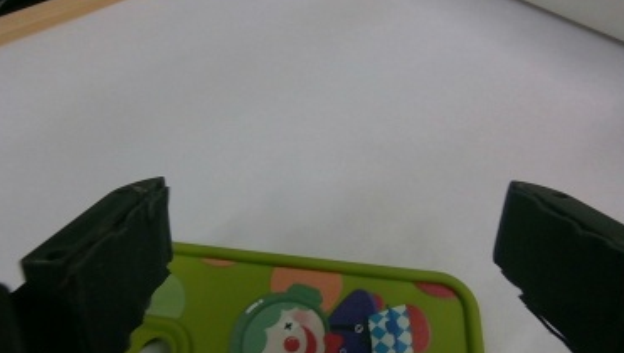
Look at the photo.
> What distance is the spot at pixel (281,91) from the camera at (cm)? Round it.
Roughly 24 cm from the viewpoint.
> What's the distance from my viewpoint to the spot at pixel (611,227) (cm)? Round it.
Maybe 7 cm.
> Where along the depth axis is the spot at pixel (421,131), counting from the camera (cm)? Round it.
Somewhere near 22 cm.
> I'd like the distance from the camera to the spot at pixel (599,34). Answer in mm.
I'd estimate 277 mm.
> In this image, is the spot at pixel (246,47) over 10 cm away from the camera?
yes
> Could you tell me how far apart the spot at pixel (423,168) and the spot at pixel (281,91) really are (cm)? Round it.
10 cm or so.
